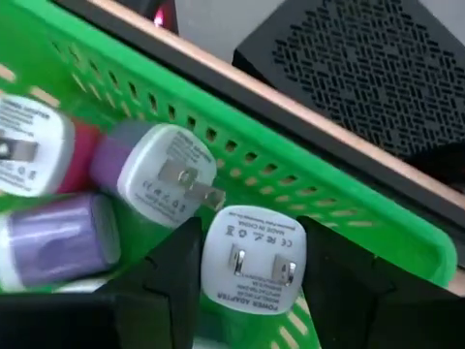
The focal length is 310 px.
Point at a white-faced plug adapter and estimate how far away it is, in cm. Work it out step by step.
Position in the image: (255, 254)
Endpoints: (244, 312), (263, 207)
Size in pixels = √((263 - 244)² + (312 - 207)²) = 107 px
Physical size ≈ 2.9 cm
Distance = focal length × physical size / size in pixels = 310 × 2.9 / 107 = 8.4 cm
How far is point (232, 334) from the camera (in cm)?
13.8
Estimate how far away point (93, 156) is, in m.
0.11
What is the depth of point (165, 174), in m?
0.10
